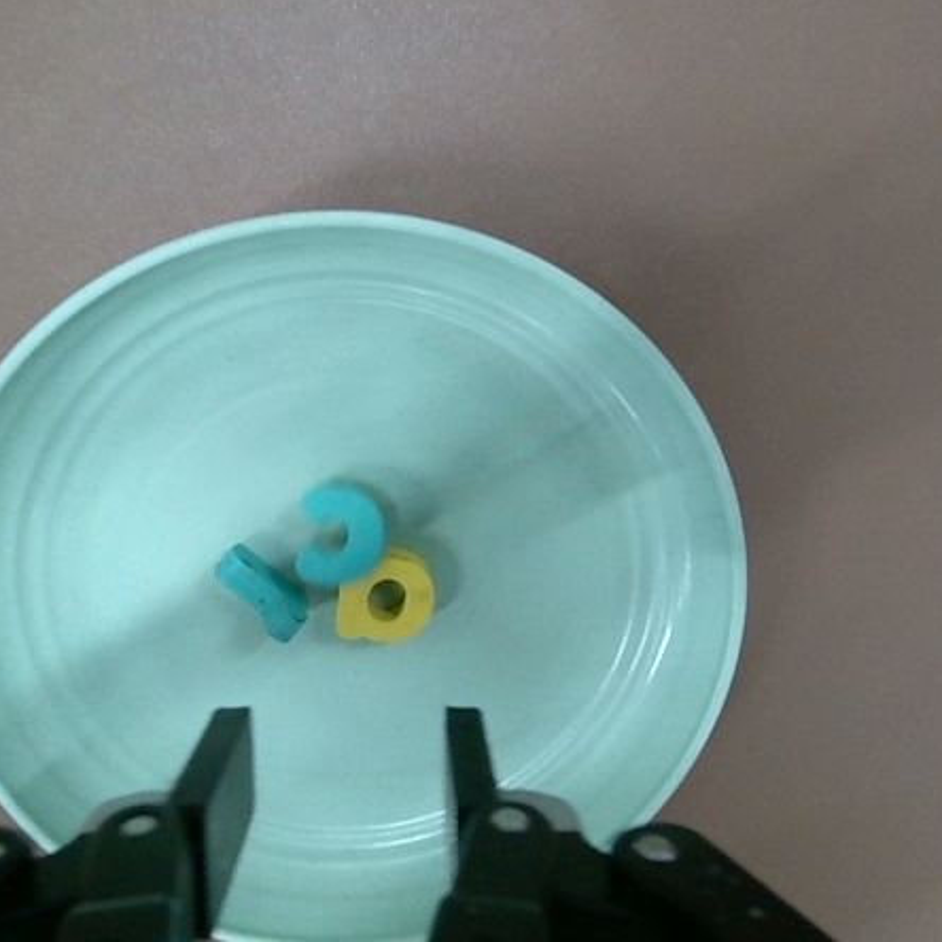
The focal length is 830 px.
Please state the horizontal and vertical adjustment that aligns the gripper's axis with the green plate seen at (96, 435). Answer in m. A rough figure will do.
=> Left by 0.06 metres, up by 0.06 metres
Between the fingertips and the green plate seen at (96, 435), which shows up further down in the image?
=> The fingertips
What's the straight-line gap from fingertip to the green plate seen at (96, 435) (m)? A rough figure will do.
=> Around 0.10 metres
